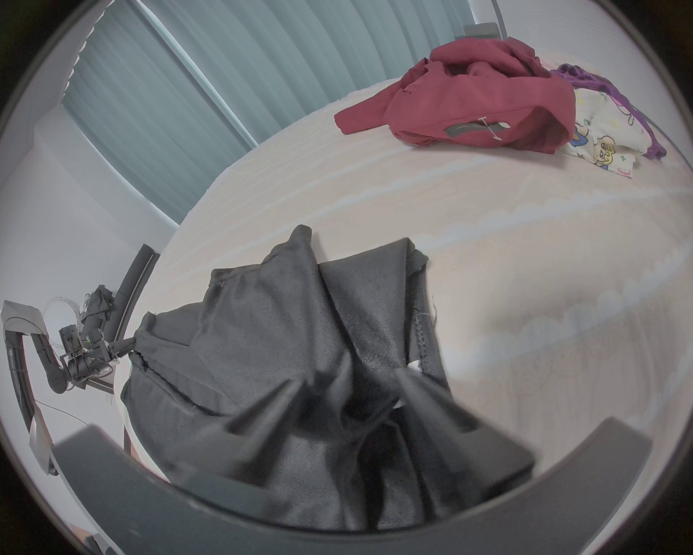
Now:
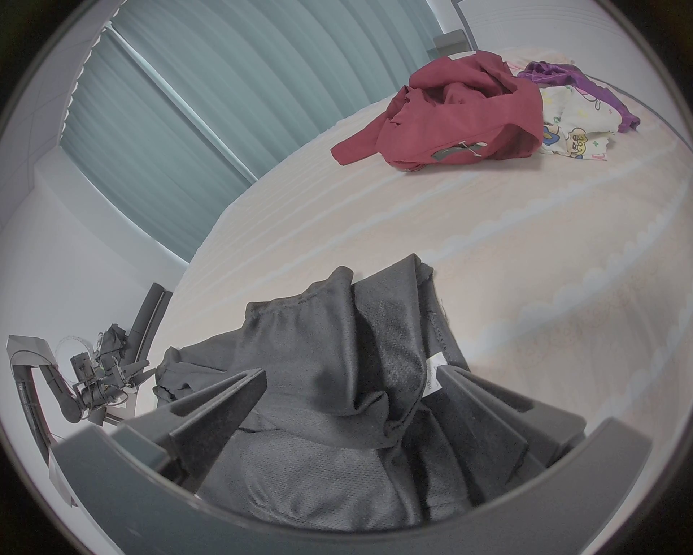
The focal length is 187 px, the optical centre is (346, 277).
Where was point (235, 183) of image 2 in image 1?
[237, 148]
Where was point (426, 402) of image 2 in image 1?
[395, 416]
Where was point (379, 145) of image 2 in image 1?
[387, 115]
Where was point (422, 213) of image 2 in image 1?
[425, 192]
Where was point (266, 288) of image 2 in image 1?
[243, 258]
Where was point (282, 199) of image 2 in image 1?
[277, 165]
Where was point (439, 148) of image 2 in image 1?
[454, 122]
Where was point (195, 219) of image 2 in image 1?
[191, 181]
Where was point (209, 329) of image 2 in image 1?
[185, 296]
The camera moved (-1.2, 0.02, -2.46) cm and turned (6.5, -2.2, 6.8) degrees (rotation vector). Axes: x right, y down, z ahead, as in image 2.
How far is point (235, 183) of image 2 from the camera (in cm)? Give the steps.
Match in image 1: (237, 148)
Lens distortion: too large to triangulate
Estimated depth ≈ 138.8 cm
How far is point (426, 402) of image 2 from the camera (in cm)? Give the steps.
Match in image 1: (395, 416)
Lens distortion: too large to triangulate
Estimated depth ≈ 9.4 cm
